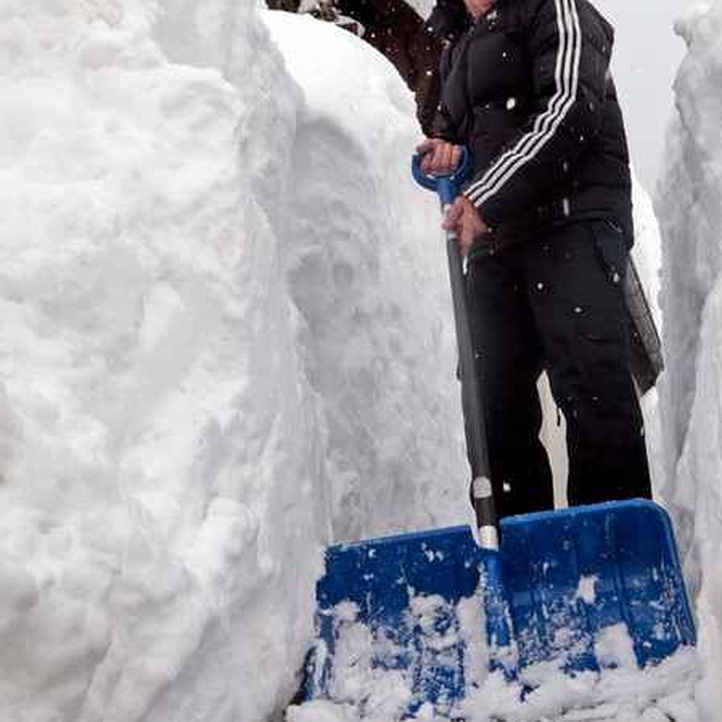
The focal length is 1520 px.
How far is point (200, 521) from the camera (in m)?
2.243
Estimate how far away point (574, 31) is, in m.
3.043
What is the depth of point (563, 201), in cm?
307.1
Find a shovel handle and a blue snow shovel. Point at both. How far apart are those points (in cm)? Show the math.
Shovel handle: pixel (471, 383), depth ≈ 290.5 cm
Blue snow shovel: pixel (492, 581), depth ≈ 254.3 cm
Difference in the image plane ≈ 31.7 cm
Depth difference = 290.5 − 254.3 = 36.2 cm
Straight-line distance = √(difference in the image plane² + depth difference²) = √(31.7² + 36.2²) = 48.1 cm
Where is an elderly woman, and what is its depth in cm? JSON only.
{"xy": [534, 208], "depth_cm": 307.1}
